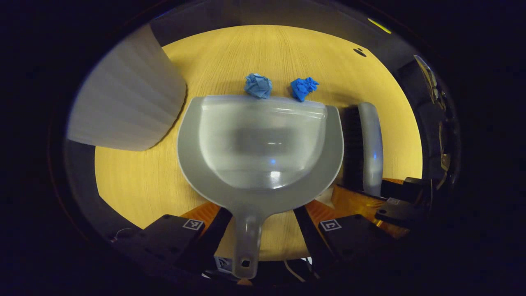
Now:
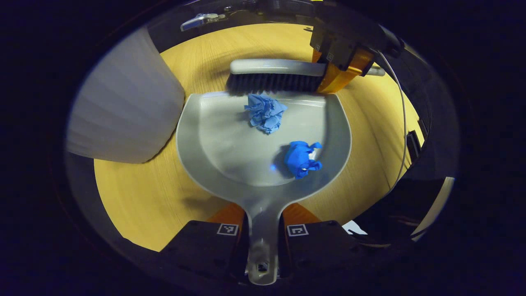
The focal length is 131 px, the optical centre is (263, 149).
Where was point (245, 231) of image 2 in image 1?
on the gripper
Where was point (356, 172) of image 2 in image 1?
hidden
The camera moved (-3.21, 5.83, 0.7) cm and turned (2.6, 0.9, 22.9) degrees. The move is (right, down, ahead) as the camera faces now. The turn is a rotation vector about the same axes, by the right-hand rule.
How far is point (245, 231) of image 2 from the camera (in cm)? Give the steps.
In image 1: it moves with the camera, so can't triangulate
Depth ≈ 8.0 cm
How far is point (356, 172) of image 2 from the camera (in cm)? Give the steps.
In image 1: hidden, so can't triangulate
Depth ≈ 15.3 cm
